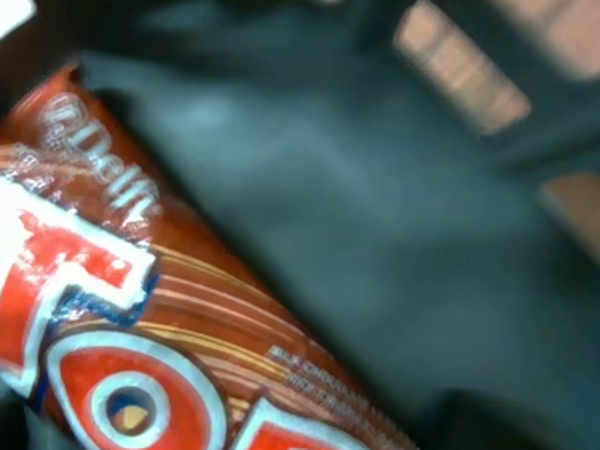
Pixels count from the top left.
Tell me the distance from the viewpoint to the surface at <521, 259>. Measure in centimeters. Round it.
10 centimeters

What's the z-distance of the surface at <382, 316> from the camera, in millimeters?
98 millimeters

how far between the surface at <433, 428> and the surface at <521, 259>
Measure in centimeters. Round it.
3 centimeters

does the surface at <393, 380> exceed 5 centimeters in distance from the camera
yep

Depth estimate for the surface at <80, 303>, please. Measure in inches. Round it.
3 inches

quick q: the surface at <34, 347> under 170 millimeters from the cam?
yep

